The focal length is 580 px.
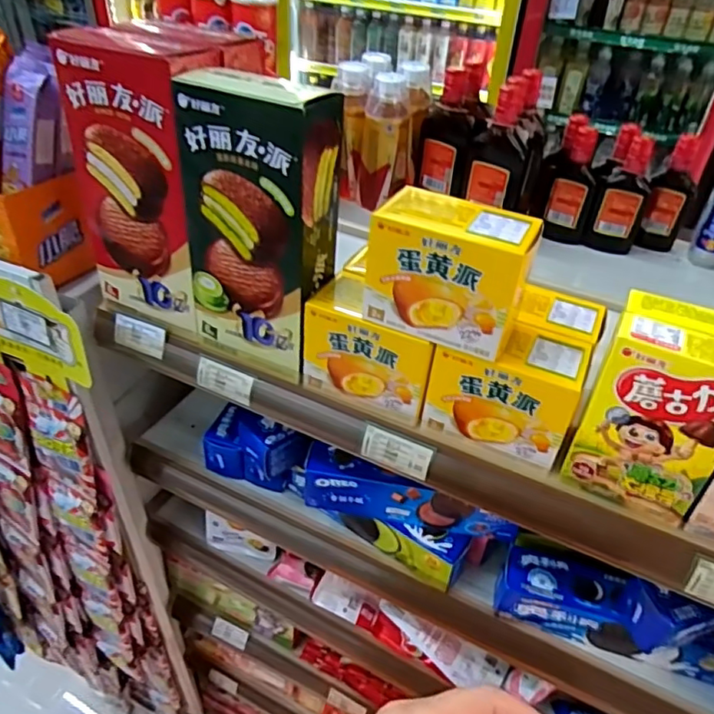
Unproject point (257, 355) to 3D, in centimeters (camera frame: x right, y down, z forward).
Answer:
(-8.7, -0.2, 51.2)

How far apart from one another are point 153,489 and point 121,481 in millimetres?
124

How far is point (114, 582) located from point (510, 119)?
768mm

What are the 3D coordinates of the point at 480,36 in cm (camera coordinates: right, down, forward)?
(43.3, -112.0, 203.7)

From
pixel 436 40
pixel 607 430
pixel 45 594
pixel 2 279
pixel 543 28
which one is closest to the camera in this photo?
pixel 607 430

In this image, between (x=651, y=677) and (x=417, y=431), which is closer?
(x=417, y=431)

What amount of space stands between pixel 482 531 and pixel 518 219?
1.009 ft

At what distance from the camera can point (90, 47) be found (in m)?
0.43

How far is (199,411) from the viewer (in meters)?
0.74

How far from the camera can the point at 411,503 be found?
556mm

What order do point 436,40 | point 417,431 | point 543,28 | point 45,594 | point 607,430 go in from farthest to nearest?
point 436,40, point 543,28, point 45,594, point 417,431, point 607,430

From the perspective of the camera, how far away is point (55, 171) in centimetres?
58.2

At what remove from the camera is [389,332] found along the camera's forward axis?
44.1cm

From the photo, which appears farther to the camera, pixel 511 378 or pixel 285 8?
pixel 285 8

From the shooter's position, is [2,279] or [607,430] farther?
[2,279]

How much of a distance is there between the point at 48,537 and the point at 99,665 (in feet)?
1.12

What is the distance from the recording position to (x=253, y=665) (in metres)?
0.96

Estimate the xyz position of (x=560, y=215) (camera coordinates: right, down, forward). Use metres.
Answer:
(0.287, -0.200, 0.825)

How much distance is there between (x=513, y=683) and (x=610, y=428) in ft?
1.30

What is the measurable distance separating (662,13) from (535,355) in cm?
188.9

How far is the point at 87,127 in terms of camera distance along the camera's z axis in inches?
18.75

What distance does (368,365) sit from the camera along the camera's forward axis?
46.7 cm

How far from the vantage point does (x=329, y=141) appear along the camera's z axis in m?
0.42
